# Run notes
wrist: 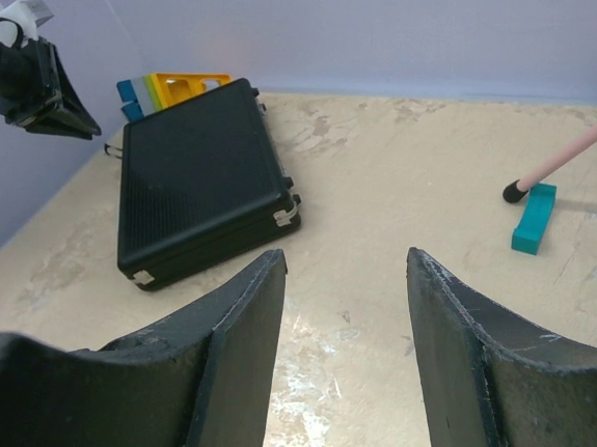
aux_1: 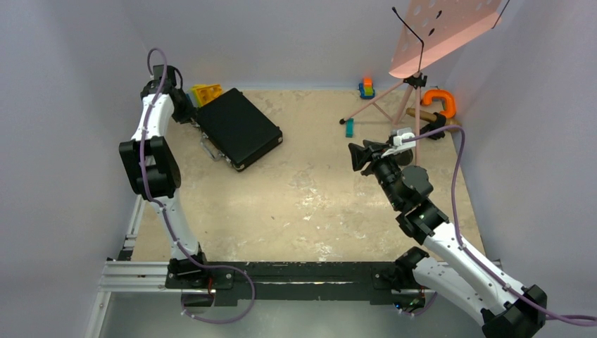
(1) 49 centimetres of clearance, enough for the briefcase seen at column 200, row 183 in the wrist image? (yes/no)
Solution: Yes
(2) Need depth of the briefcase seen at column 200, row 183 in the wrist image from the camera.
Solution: 55.1 centimetres
